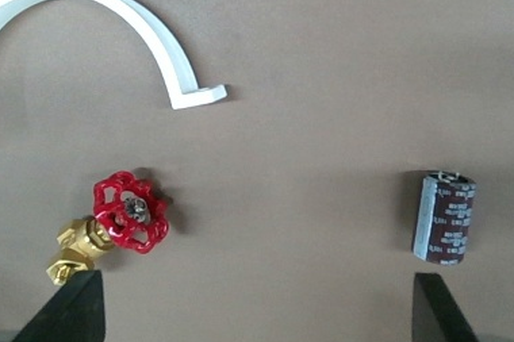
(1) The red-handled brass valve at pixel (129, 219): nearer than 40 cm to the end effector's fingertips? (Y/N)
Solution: Y.
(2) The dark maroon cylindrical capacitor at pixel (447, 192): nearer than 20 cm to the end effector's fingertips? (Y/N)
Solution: Y.
